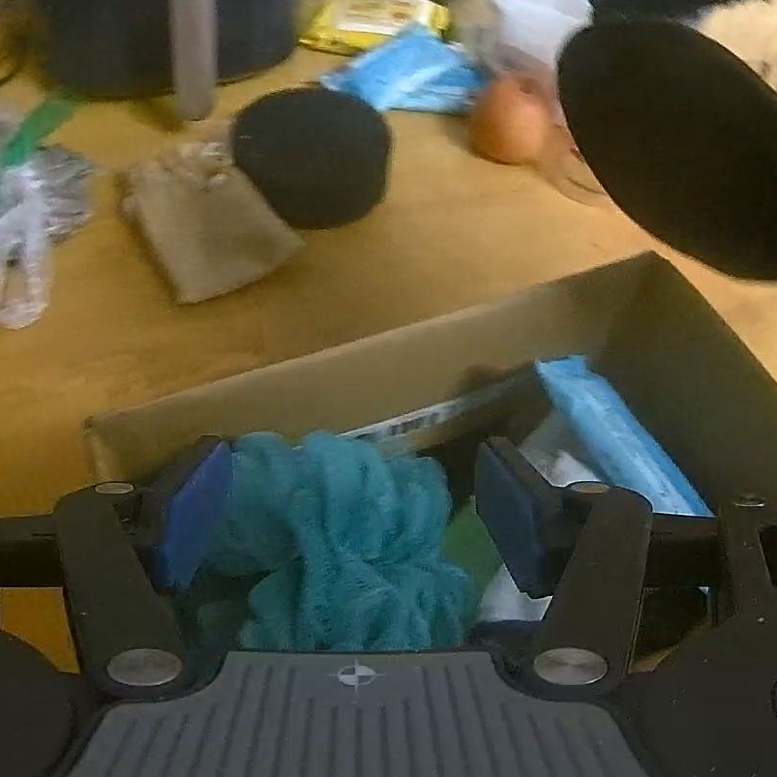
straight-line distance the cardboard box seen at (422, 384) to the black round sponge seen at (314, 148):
276 millimeters
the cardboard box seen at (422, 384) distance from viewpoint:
280 millimeters
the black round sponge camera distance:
512 millimeters
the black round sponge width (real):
112 millimeters
